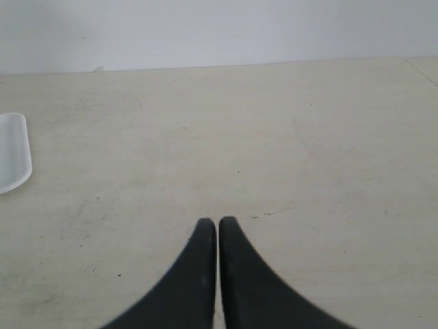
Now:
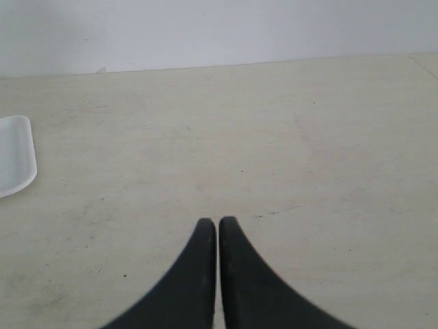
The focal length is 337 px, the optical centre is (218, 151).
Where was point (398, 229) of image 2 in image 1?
[393, 232]
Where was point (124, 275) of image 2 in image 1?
[119, 275]
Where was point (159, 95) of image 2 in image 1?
[156, 95]
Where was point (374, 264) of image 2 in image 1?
[368, 266]
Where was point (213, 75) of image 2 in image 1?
[211, 76]
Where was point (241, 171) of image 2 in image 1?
[238, 171]
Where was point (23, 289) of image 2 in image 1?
[17, 288]
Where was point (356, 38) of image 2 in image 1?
[353, 41]
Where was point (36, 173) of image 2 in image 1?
[31, 171]
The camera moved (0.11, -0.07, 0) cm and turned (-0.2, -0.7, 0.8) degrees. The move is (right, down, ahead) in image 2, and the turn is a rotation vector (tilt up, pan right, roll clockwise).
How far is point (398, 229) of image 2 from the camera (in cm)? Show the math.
Match in image 1: (393, 232)
Lens distortion: small
With the camera's turn undone = (393, 232) rotated by (0.2, 0.7, -0.8) degrees = (399, 229)
Parallax in x = 399 - 398 = 1 px, too small to triangulate
Estimated depth ≈ 30.9 cm
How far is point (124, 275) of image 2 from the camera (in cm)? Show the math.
Match in image 1: (119, 275)
Lens distortion: small
With the camera's turn undone = (119, 275) rotated by (0.2, 0.7, -0.8) degrees = (125, 275)
Parallax in x = 125 - 124 = 1 px, too small to triangulate
Estimated depth ≈ 28.9 cm
